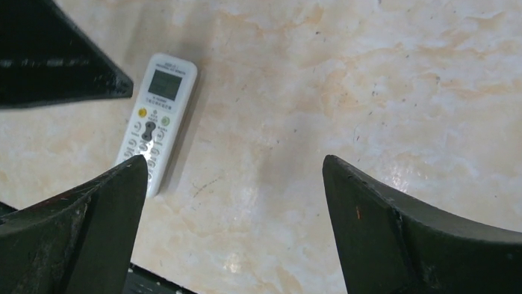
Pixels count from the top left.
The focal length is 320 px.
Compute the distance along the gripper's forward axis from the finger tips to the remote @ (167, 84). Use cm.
13.5 centimetres.
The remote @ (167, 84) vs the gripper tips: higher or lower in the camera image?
In the camera image, the remote @ (167, 84) appears higher than the gripper tips.
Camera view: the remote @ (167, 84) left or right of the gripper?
Left, I think.
